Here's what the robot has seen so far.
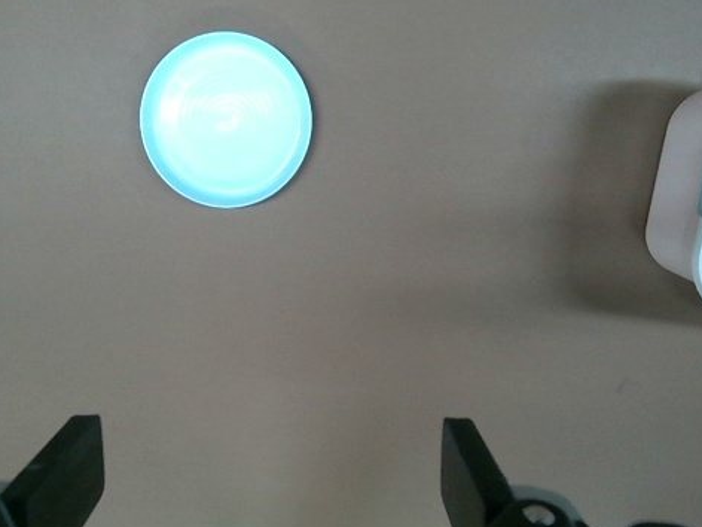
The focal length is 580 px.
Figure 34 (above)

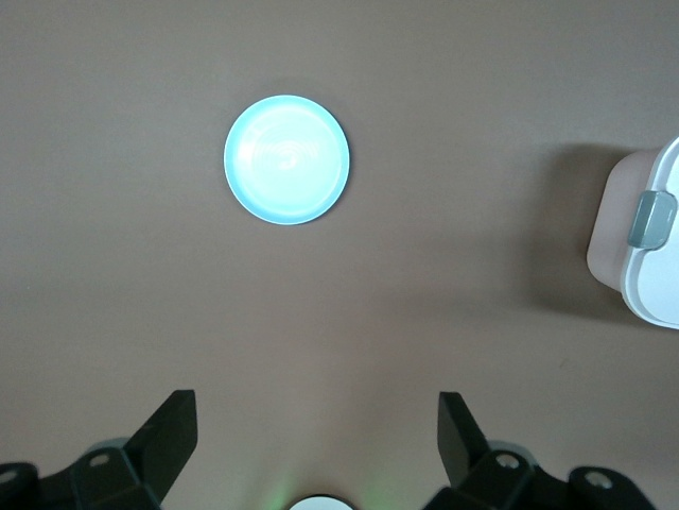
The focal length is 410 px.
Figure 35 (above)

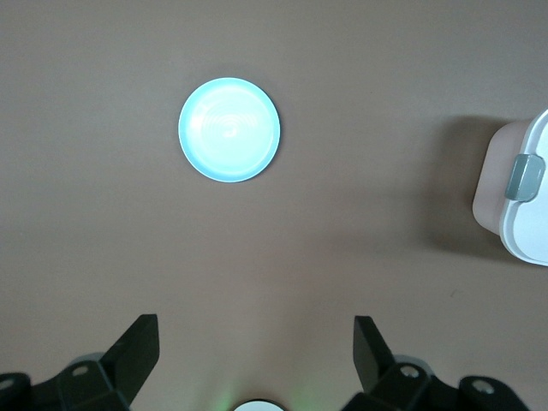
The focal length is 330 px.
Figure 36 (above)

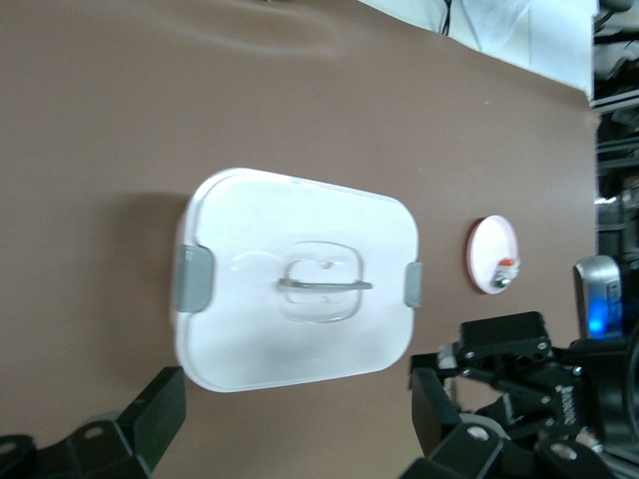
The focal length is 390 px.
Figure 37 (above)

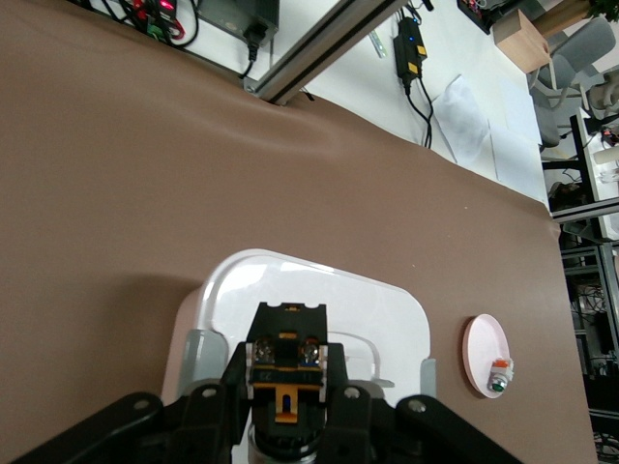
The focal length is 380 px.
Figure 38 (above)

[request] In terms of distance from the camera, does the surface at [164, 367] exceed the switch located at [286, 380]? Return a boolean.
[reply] True
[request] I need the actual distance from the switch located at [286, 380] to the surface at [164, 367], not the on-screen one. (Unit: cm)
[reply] Roughly 36.4 cm.
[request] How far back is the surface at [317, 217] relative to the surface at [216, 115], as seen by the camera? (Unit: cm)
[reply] Roughly 8.2 cm.
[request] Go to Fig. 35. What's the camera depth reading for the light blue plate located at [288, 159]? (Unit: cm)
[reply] Roughly 60.5 cm.
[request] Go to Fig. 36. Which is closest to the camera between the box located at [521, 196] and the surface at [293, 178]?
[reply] The box located at [521, 196].
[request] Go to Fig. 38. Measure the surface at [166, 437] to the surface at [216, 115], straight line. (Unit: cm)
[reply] Roughly 50.4 cm.
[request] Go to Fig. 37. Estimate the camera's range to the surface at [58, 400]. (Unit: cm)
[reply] Roughly 44.0 cm.
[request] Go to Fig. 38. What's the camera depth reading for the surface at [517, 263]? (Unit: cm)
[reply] Roughly 105.6 cm.
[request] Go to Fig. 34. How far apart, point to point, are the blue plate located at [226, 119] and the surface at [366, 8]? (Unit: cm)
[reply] Roughly 18.8 cm.
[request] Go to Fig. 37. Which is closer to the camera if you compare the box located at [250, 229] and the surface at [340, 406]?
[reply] The box located at [250, 229].
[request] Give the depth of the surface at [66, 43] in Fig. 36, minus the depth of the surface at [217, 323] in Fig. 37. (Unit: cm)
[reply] 20.5 cm.
